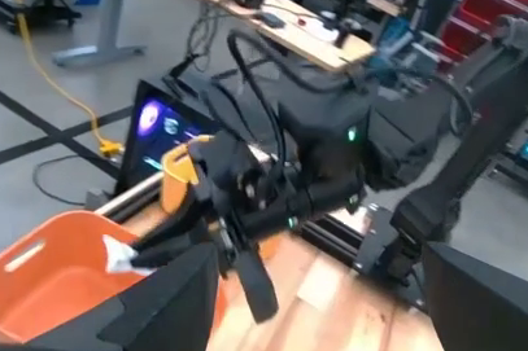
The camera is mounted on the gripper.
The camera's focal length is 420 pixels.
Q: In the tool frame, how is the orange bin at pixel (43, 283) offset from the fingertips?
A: Left: 0.269 meters / down: 0.188 meters / forward: 0.287 meters
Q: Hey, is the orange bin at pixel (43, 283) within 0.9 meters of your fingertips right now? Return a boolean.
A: True
